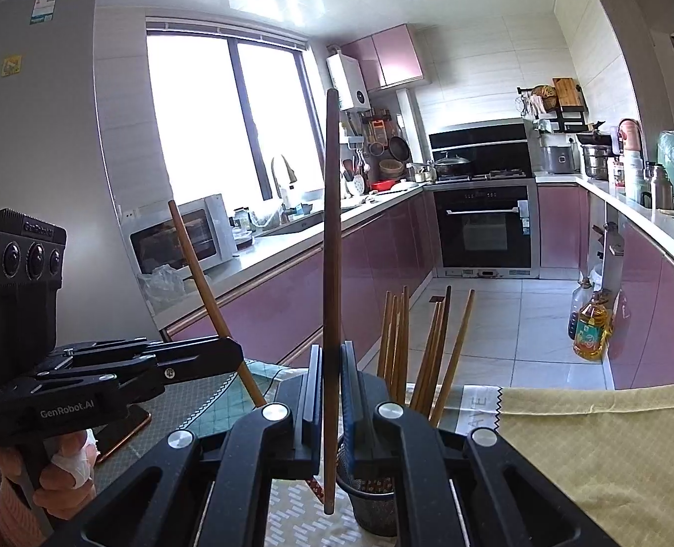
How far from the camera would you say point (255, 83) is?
177.4 cm

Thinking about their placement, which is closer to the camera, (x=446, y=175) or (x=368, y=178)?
(x=446, y=175)

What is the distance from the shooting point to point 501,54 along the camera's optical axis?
1.847 m

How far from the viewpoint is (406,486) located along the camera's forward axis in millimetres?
52

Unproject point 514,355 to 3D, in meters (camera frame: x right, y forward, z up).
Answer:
(0.935, 1.366, -0.424)

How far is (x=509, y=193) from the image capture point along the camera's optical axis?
1.904 m

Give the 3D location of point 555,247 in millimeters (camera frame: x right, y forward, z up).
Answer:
(1640, 1853, 201)

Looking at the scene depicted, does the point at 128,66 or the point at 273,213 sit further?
the point at 273,213

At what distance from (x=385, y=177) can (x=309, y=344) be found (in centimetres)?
195.6

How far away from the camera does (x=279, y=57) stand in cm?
194.3

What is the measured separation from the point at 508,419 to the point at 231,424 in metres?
0.378

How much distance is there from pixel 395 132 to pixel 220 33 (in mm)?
1828

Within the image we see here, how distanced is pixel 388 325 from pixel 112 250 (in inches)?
22.86

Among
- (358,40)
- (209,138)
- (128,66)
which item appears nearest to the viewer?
(128,66)

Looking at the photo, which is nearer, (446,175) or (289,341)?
(289,341)

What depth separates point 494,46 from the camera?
1844 millimetres

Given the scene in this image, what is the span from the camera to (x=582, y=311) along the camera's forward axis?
113.8 cm

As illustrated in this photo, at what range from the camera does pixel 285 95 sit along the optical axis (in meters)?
2.040

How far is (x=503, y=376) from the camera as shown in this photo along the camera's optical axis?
49.32 inches

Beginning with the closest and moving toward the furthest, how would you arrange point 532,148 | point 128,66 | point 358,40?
point 128,66, point 532,148, point 358,40

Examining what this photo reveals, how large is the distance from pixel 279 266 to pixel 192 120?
1075 millimetres

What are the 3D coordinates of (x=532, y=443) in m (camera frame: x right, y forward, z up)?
(0.219, 0.247, -0.187)

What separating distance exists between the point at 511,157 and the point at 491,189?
0.474 metres
